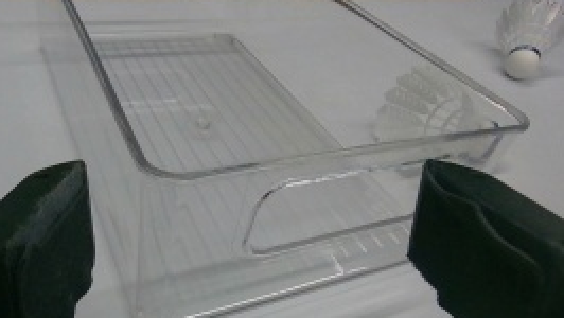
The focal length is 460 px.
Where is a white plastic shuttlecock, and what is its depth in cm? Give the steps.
Pixel: (537, 20)
Edge pixels: (502, 12), (549, 48)
Apparent size = √((549 - 502)² + (48 - 12)²) = 59 px
Physical size ≈ 5.7 cm
Depth = focal length · physical size / apparent size = 460 · 5.7 / 59 = 44.4 cm
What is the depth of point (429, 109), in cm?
22.1
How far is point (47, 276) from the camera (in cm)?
7.9
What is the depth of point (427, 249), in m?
0.10
